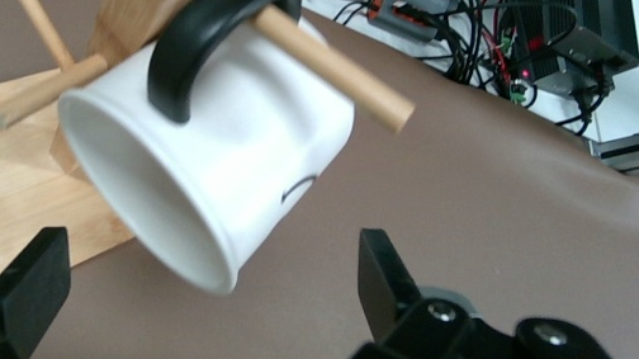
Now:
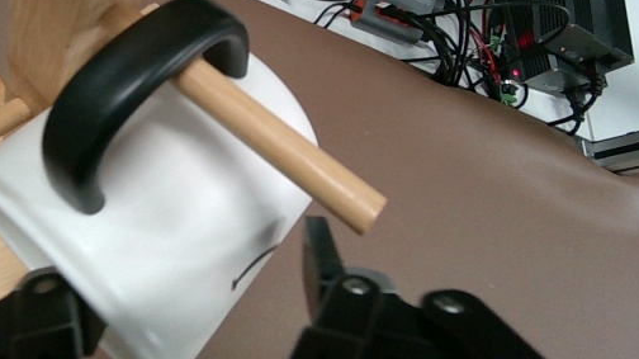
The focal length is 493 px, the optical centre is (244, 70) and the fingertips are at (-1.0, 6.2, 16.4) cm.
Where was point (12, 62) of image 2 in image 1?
[100, 21]
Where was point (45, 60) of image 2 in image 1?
[137, 13]
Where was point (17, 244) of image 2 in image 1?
[107, 162]
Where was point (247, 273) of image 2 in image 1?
[293, 191]
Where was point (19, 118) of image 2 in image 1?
[99, 71]
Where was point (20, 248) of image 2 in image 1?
[111, 163]
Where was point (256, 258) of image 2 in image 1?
[301, 179]
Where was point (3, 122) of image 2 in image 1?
[86, 72]
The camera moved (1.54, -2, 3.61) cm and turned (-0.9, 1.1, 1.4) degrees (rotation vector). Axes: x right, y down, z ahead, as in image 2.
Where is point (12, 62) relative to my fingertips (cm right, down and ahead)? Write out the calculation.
Same point in image 1: (100, 21)
Lens distortion: small
Corrected for the turn = (100, 21) rotated by (0.9, -1.1, -1.4) degrees = (88, 17)
Parallax in x = 88 - 12 = 76 px
Pixels from centre = 88 - 244 = -156 px
Depth = (focal length * move right - pixels from centre * move ahead) / parallax = (493 * 1.54 - (-156) * 3.61) / 76 = (759.22 - (-563.16)) / 76 = 1322.38 / 76 = 17.4 cm
Right of the camera = (x - centre x) * depth / focal length = (12 - 244) * 17.4 / 493 = -8.2 cm
Down from the camera = (y - centre y) * depth / focal length = (62 - 70) * 17.4 / 493 = -0.3 cm
Offset = (right, down, depth) - fingertips = (-8.2, -0.3, 17.4) - (-1.0, 6.2, 16.4) = (-7.2, -6.5, 1.0) cm
If I closed now, would that point be between the fingertips? no
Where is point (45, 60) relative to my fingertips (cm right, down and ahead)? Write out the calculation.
Same point in image 1: (137, 13)
Lens distortion: small
Corrected for the turn = (137, 13) rotated by (0.9, -1.1, -1.4) degrees = (125, 8)
Parallax in x = 125 - 45 = 80 px
Pixels from centre = 125 - 244 = -119 px
Depth = (focal length * move right - pixels from centre * move ahead) / parallax = (493 * 1.54 - (-119) * 3.61) / 80 = (759.22 - (-429.59)) / 80 = 1188.81 / 80 = 14.9 cm
Right of the camera = (x - centre x) * depth / focal length = (45 - 244) * 14.9 / 493 = -6.0 cm
Down from the camera = (y - centre y) * depth / focal length = (60 - 70) * 14.9 / 493 = -0.3 cm
Offset = (right, down, depth) - fingertips = (-6.0, -0.3, 14.9) - (-1.0, 6.2, 16.4) = (-5.0, -6.5, -1.5) cm
If I closed now, would that point be between the fingertips? no
